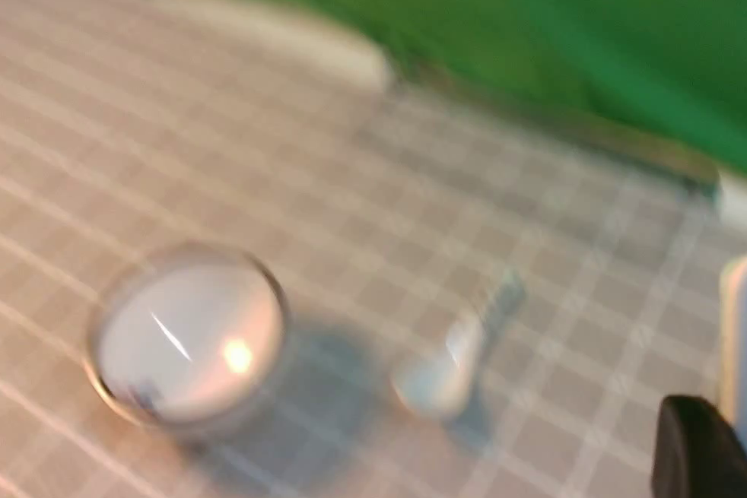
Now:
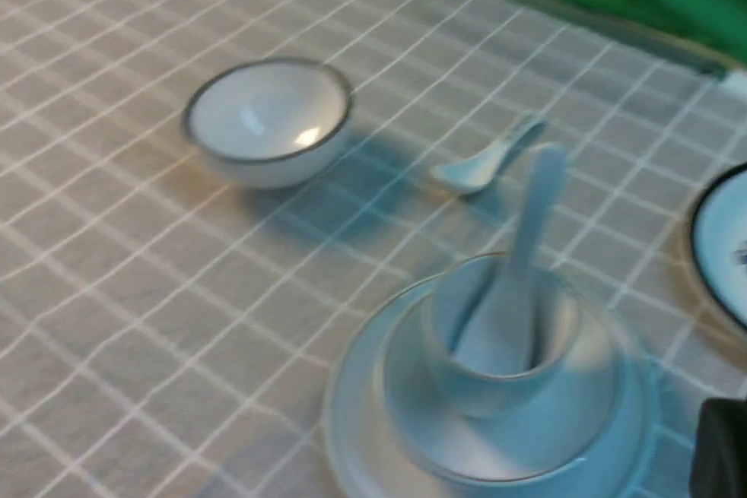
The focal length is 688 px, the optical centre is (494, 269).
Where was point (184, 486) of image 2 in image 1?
out of view
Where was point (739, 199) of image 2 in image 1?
out of view
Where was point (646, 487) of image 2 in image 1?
out of view
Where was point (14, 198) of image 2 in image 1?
out of view
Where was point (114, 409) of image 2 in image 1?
out of view
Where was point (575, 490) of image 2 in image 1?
out of view
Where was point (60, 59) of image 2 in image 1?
out of view
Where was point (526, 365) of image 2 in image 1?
out of view
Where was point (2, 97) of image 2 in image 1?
out of view
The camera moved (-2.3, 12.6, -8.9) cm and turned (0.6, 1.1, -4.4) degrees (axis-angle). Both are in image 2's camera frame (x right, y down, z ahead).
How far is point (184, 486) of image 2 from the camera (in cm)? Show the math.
Same point in image 1: out of view, so can't triangulate
Depth ≈ 36.5 cm
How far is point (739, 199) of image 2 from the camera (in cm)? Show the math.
Same point in image 1: out of view, so can't triangulate
Depth ≈ 48.9 cm
